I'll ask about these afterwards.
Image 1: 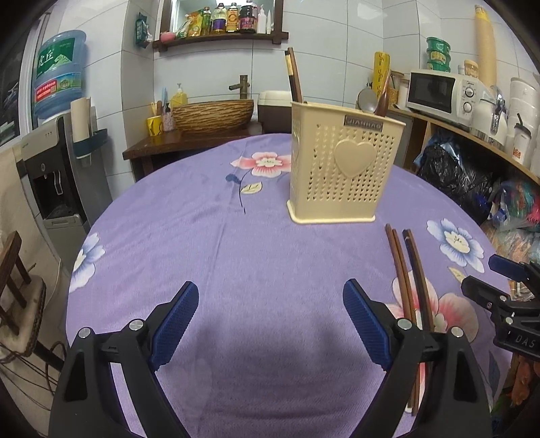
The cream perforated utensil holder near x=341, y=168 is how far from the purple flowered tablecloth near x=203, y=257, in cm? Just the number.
18.9
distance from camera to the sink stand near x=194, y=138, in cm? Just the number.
73.9
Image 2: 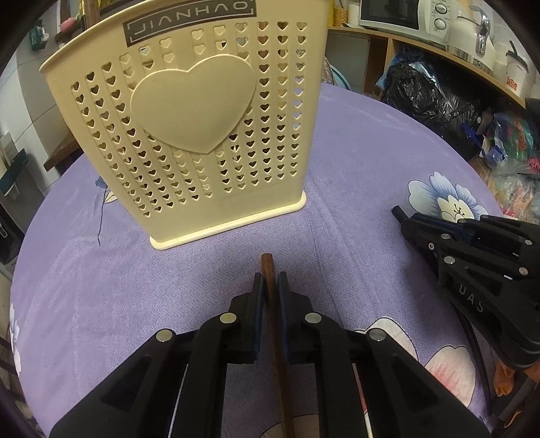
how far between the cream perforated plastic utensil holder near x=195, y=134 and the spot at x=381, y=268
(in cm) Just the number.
14.2
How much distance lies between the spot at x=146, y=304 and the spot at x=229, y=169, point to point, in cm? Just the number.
10.7
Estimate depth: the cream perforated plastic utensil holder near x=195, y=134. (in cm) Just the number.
8.8
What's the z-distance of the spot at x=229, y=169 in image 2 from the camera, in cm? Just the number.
11.4
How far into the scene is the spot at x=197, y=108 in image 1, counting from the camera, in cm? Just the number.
67.7
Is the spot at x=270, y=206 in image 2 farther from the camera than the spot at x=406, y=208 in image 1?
no
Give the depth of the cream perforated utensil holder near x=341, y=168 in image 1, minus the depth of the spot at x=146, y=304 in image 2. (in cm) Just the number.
11.3
